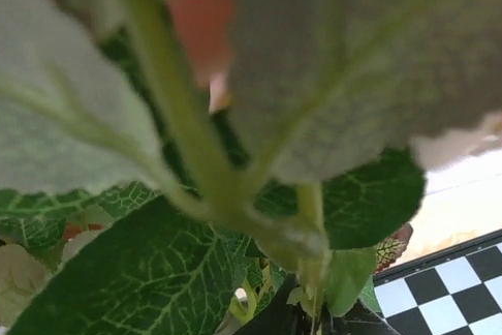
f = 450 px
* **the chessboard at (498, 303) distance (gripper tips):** 34 cm
